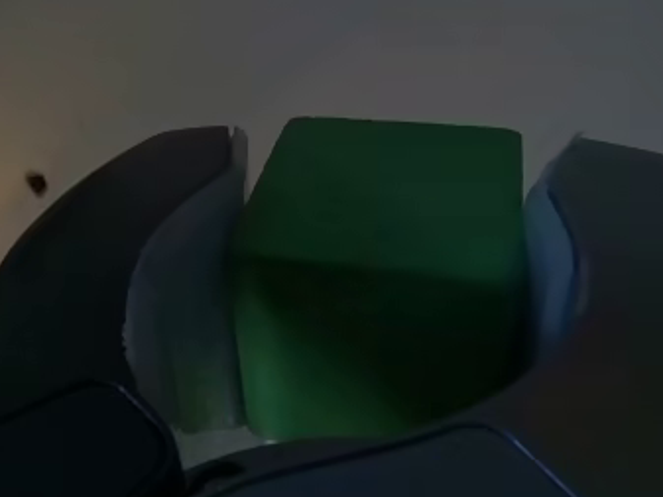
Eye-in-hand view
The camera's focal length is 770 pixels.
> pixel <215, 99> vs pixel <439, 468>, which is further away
Pixel <215, 99>.
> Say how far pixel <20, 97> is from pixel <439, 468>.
Approximately 243 millimetres.
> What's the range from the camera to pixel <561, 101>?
Approximately 230 millimetres.
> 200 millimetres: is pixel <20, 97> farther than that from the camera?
Yes.
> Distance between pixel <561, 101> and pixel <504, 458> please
Approximately 185 millimetres.
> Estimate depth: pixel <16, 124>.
Approximately 269 millimetres.
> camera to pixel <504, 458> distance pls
Approximately 62 millimetres.
